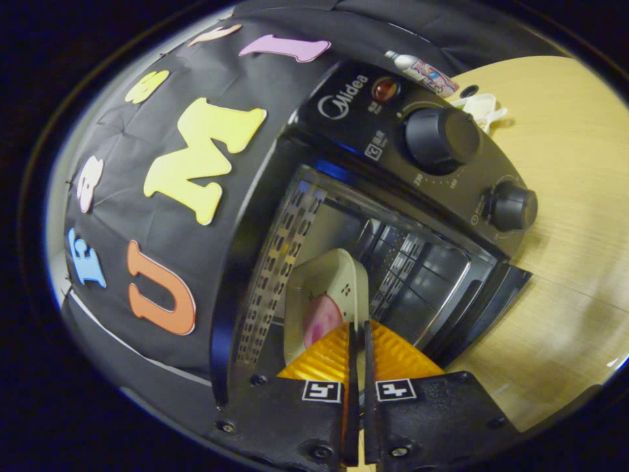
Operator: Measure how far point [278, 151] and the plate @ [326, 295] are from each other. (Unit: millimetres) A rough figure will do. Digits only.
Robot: 146
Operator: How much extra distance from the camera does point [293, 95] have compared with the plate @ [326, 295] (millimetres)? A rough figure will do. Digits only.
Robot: 234
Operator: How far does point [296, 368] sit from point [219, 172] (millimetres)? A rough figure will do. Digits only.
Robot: 493
